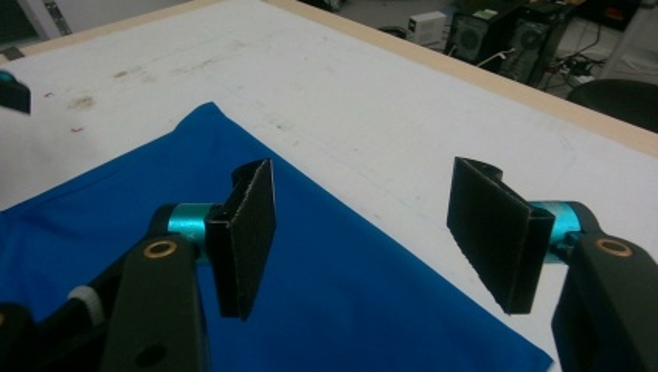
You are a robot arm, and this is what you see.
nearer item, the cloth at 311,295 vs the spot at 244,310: the spot at 244,310
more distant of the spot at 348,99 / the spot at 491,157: the spot at 348,99
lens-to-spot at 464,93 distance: 0.378 m
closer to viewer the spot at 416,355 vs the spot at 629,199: the spot at 416,355
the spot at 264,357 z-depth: 0.187 m
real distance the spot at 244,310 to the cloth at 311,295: 0.137 m
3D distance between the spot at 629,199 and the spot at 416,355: 0.226 m
